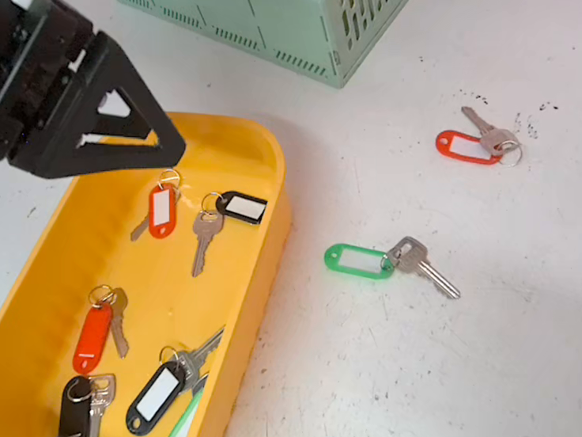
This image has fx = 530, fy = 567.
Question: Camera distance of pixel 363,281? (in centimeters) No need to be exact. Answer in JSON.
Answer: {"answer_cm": 37}

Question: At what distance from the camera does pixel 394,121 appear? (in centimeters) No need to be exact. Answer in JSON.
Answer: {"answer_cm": 43}

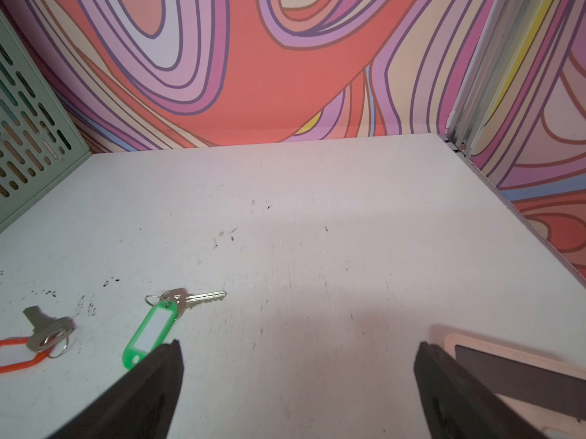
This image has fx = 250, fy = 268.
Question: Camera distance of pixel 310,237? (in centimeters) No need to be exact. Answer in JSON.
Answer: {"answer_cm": 25}

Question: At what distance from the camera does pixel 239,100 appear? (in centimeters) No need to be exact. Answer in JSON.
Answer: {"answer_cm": 37}

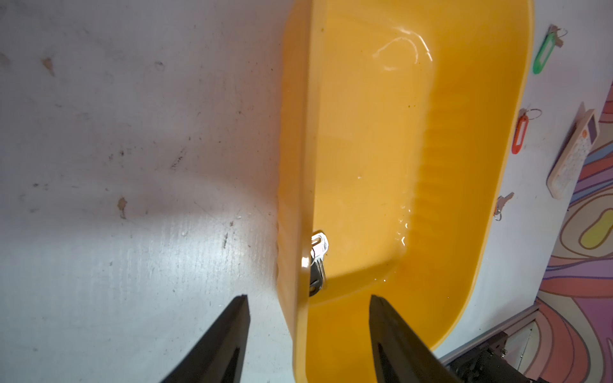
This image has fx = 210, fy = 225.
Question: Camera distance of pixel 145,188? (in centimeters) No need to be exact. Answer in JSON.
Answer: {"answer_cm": 11}

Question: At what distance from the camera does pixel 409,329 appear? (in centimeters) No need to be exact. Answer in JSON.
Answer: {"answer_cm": 7}

